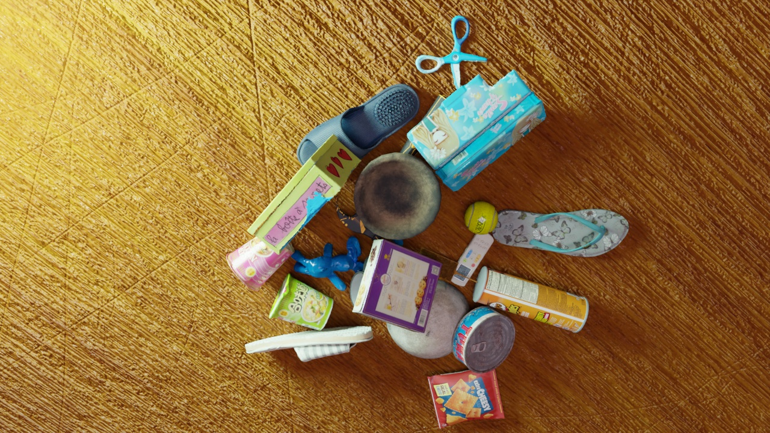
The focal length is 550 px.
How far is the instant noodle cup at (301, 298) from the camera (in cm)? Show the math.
Opposite edges: (277, 294), (328, 318)
Actual size parallel to the image plane ≈ 11.6 cm
Size in the image = sqrt((328 - 277)^2 + (318 - 294)^2) = 56 px
Distance from the camera = focal length * actual size / size in the image = 550 * 11.6 / 56 = 113.9 cm
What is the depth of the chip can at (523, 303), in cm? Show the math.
Opposite edges: (475, 283), (587, 318)
Actual size parallel to the image plane ≈ 23.7 cm
Size in the image = sqrt((587 - 475)^2 + (318 - 283)^2) = 117 px
Distance from the camera = focal length * actual size / size in the image = 550 * 23.7 / 117 = 111.4 cm
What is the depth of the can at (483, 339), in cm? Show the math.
Opposite edges: (483, 306), (483, 372)
Actual size parallel to the image plane ≈ 13.5 cm
Size in the image = 372 - 306 = 66 px
Distance from the camera = focal length * actual size / size in the image = 550 * 13.5 / 66 = 112.5 cm
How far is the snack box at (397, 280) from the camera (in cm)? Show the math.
Opposite edges: (409, 249), (387, 323)
Actual size parallel to the image plane ≈ 14.6 cm
Size in the image = sqrt((409 - 387)^2 + (323 - 249)^2) = 77 px
Distance from the camera = focal length * actual size / size in the image = 550 * 14.6 / 77 = 104.3 cm
